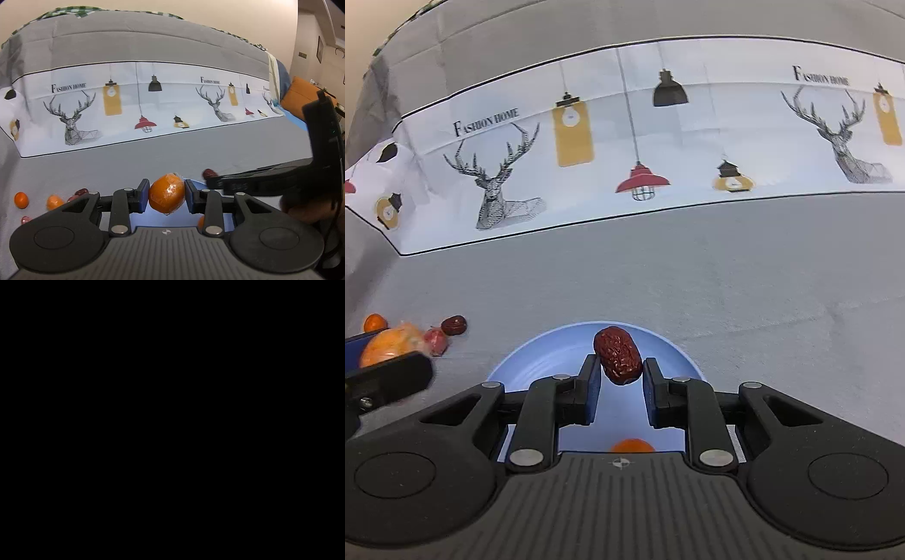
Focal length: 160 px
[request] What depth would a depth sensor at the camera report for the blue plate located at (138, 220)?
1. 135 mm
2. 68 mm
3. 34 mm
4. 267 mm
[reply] 4
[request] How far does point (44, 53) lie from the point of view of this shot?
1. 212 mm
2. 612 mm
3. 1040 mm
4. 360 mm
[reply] 4
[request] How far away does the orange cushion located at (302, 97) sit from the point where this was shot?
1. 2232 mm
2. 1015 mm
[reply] 2
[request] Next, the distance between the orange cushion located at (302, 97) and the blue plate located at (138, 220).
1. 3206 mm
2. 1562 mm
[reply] 2
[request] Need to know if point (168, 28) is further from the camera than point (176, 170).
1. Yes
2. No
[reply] 1
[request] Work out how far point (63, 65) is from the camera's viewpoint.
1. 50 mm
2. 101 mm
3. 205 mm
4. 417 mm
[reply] 4
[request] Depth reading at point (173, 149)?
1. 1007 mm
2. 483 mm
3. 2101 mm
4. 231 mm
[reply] 2
